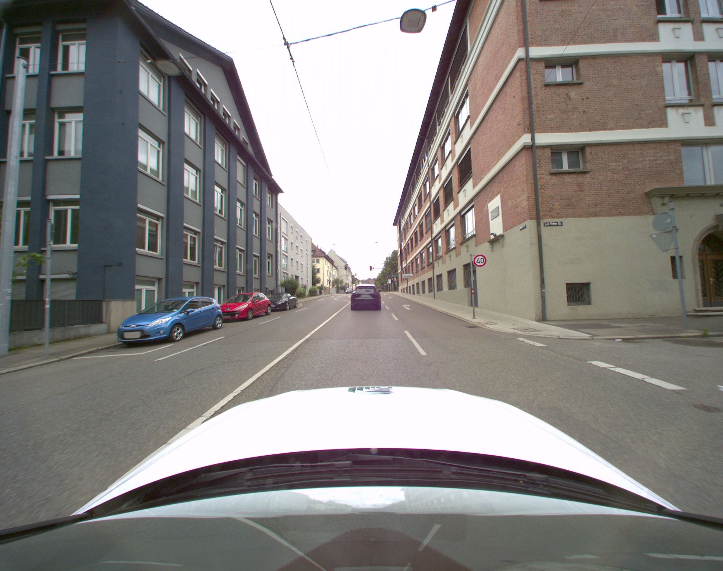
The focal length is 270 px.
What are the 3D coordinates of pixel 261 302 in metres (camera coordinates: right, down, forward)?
(-6.22, 1.09, 15.98)

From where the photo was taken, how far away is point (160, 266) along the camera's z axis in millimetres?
13537

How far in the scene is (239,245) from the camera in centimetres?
2197

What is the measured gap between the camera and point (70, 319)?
957cm

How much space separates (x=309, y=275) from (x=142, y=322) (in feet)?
163

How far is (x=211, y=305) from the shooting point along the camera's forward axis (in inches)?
442

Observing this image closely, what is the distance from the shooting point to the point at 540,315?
34.9ft

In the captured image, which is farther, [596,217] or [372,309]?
[372,309]

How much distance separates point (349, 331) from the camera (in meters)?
9.18

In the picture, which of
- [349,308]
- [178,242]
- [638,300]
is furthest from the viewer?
[349,308]

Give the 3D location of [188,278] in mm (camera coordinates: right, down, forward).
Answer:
(-10312, -318, 15719)

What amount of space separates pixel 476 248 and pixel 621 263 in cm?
668

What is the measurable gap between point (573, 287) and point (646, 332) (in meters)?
3.27

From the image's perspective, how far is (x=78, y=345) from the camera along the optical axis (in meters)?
8.54

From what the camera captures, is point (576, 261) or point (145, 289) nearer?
point (576, 261)

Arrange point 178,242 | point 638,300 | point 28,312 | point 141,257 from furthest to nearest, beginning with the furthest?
point 178,242 > point 141,257 > point 638,300 > point 28,312

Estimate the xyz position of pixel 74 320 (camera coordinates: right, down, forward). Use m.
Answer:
(-10.43, 1.29, 9.67)

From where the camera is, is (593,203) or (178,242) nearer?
(593,203)

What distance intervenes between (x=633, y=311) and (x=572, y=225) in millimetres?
4031

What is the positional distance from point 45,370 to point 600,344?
43.0 ft

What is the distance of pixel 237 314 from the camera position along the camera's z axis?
13.5 meters

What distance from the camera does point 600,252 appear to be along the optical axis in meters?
10.7

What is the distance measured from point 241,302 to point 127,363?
8.33m
